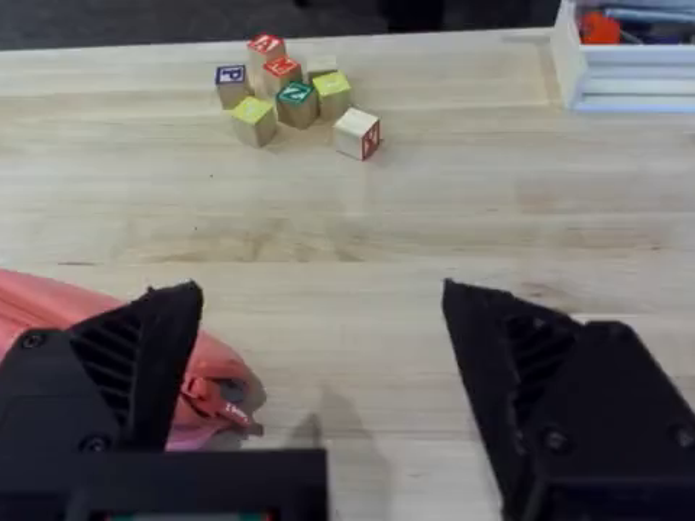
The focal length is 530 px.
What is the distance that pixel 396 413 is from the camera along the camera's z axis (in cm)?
34.9

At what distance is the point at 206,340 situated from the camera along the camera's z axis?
1.077ft

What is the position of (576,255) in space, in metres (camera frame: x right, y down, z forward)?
(0.175, -0.004, 0.415)

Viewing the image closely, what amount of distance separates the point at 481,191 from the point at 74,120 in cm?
41.3

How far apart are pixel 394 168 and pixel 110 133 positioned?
0.286 m

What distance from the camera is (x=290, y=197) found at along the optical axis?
0.460 m

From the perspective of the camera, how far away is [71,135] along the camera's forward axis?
519mm

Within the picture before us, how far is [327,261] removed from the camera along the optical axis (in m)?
0.419

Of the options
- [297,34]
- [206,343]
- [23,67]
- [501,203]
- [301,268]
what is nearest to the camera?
[206,343]

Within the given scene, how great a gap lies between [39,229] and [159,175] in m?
0.113

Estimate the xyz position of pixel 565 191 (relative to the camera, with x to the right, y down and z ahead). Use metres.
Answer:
(0.181, -0.058, 0.452)

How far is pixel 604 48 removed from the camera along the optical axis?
1.616 feet

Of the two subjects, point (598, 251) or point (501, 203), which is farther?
point (501, 203)

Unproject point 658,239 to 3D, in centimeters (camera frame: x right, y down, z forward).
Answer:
(23.8, -1.6, 42.1)

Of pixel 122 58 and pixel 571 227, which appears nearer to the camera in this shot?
pixel 571 227

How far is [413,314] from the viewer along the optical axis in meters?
0.390

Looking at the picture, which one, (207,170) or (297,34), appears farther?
(297,34)

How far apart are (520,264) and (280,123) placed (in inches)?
10.34

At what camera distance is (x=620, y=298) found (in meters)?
0.392

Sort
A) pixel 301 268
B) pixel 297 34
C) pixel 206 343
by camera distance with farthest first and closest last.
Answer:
pixel 297 34
pixel 301 268
pixel 206 343

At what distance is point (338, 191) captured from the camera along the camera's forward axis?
461 mm

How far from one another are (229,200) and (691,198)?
0.381 meters

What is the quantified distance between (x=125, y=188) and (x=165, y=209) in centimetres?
5.0
